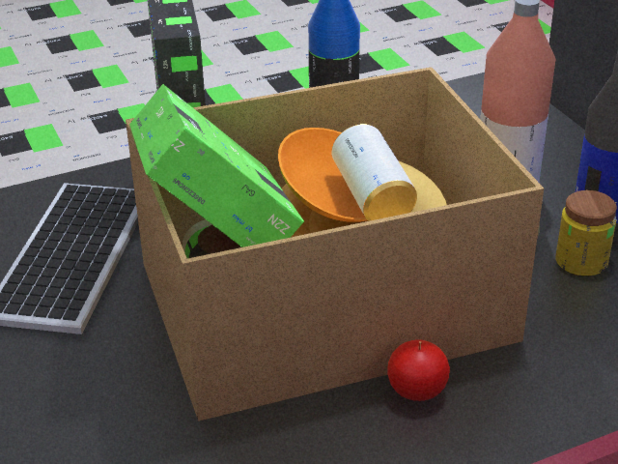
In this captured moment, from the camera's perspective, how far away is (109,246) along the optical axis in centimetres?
144.0

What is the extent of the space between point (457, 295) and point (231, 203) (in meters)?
0.282

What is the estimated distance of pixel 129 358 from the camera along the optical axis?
1289 millimetres

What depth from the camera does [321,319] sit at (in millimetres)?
1179

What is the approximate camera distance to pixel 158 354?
129.4 cm

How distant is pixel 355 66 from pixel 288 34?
6.201 feet

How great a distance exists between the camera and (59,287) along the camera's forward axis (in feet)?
4.507

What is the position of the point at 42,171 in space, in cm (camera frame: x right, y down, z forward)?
(-69.1, -15.6, 281.7)

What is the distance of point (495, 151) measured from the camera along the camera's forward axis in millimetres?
1259

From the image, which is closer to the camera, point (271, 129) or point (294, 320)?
point (294, 320)

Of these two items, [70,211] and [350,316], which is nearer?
[350,316]

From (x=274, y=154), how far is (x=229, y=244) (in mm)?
138

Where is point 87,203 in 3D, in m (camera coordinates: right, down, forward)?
(-0.310, -0.040, 1.523)

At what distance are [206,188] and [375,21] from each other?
2500 mm

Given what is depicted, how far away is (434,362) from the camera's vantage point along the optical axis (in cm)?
119.3

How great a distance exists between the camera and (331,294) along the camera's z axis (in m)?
1.163

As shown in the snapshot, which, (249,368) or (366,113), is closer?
(249,368)
